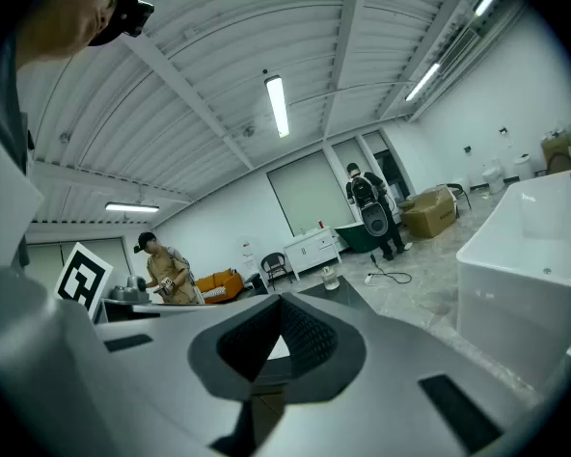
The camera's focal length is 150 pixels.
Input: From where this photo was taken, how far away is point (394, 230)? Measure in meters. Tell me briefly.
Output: From the viewpoint of this photo, point (394, 230) is 1.99 meters away.
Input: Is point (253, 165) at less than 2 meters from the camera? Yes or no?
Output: No
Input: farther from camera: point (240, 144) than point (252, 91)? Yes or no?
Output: Yes
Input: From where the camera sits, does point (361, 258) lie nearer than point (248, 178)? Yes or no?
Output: Yes
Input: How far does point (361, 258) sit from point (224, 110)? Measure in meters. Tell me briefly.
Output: The estimated distance from point (361, 258) to point (224, 110) is 3.35 meters.
